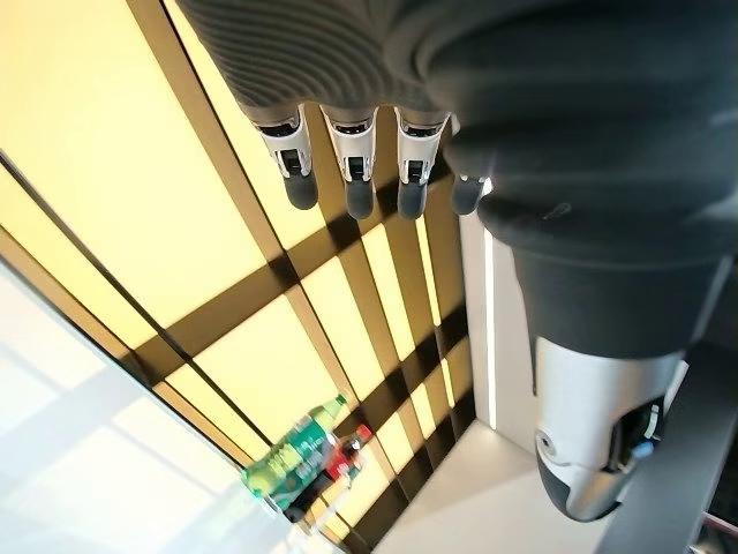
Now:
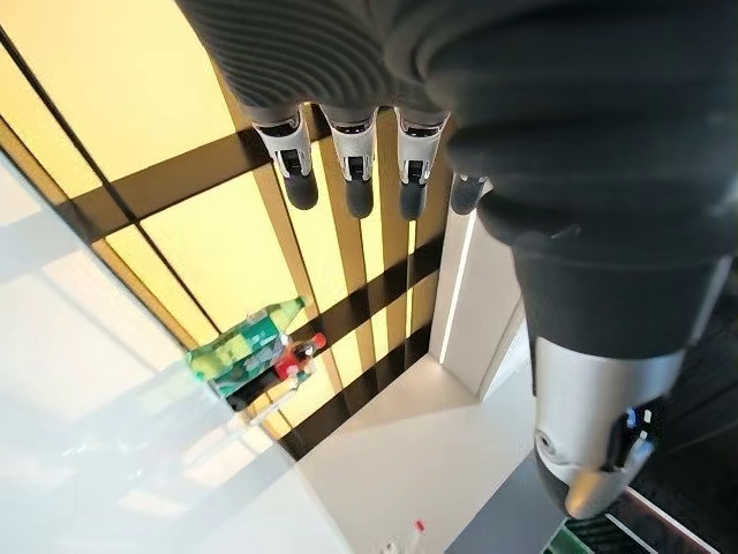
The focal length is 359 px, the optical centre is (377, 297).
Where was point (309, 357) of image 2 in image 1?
[357, 450]
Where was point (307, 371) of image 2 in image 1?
[357, 465]
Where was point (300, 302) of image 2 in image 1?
[341, 399]
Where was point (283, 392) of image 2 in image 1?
[337, 493]
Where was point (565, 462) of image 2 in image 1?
on the gripper
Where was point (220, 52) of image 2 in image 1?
on the gripper
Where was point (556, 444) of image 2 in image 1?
on the gripper
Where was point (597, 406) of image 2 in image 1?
on the gripper
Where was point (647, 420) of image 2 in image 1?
on the gripper
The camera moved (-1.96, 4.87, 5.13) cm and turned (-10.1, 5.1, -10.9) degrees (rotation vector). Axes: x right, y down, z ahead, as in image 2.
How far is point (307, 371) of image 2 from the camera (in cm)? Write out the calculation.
Same point in image 1: (357, 465)
Lens distortion: small
With the camera's turn undone = (357, 465) rotated by (10.1, -5.1, 10.9) degrees = (303, 386)
Shift in y = 386 − 371 = 15 px
Pixels from centre = 386 − 297 = 89 px
Depth = (focal length × move down − pixels from centre × move ahead) / shift = (359 × 4.87 − 89 × 5.13) / 15 = (1748.33 − 456.57) / 15 = 1291.76 / 15 = 86.1 cm
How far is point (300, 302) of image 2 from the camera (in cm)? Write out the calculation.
Same point in image 1: (341, 399)
Lens distortion: small
With the camera's turn undone = (341, 399) rotated by (10.1, -5.1, 10.9) degrees = (298, 323)
Shift in y = 323 − 302 = 21 px
Pixels from centre = 323 − 297 = 26 px
Depth = (focal length × move down − pixels from centre × move ahead) / shift = (359 × 4.87 − 26 × 5.13) / 21 = (1748.33 − 133.38) / 21 = 1614.95 / 21 = 76.9 cm
